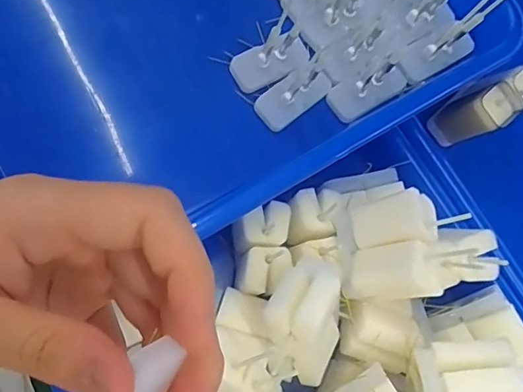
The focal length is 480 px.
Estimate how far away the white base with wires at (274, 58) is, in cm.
27.8
